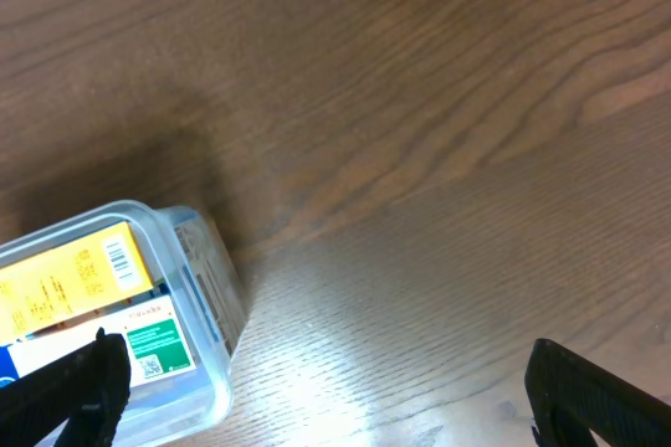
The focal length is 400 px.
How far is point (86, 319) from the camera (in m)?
0.258
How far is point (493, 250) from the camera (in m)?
0.302
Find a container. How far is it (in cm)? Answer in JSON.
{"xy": [179, 404], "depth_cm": 25.7}
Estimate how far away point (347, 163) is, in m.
0.295
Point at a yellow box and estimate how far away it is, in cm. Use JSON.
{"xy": [88, 273], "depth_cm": 21.9}
